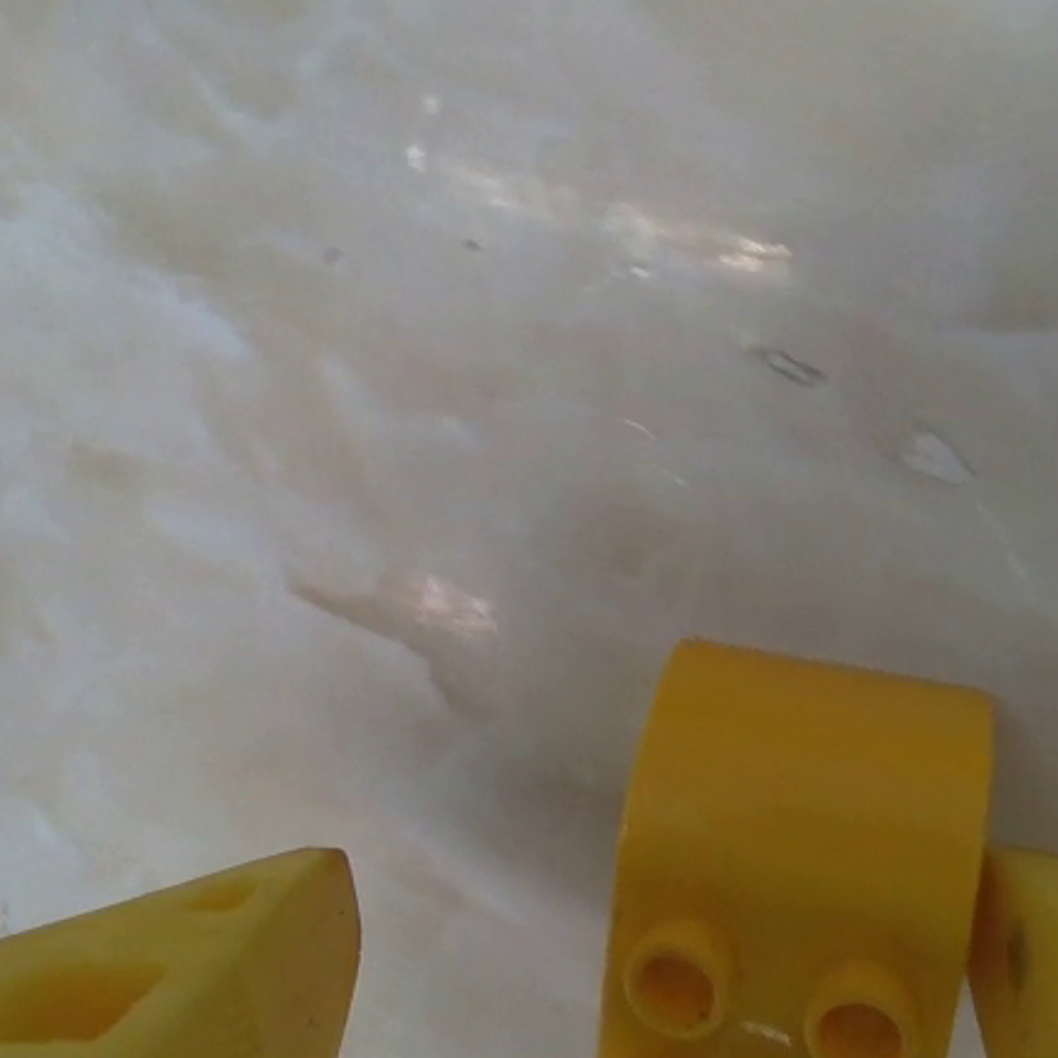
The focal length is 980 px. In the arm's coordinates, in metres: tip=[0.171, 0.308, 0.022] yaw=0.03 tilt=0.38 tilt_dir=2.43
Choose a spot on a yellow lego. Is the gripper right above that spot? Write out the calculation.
Yellow lego: at (804, 893)
Spot straight below the gripper: (662, 896)
Error right in the image ≈ 0.014 m
Error up in the image ≈ 0.008 m
Image right, in the arm's axes = (cos(yaw), sin(yaw)) = (cos(0.03), sin(0.03)) = (1.000, 0.030)
Image up, in the arm's axes = (-sin(yaw), cos(yaw)) = (-0.030, 1.000)
Move = error right * image right + error up * image up = 0.014 * (1.000, 0.030) + 0.008 * (-0.030, 1.000) = (0.014, 0.008) m
Goal = tip + move = (0.171, 0.308) + (0.014, 0.008) = (0.185, 0.316) m
Distance to move = sqrt(0.014^2 + 0.008^2) = 0.016 m
Lined up (within 0.02 m)? 0.016 < 0.02, so yes
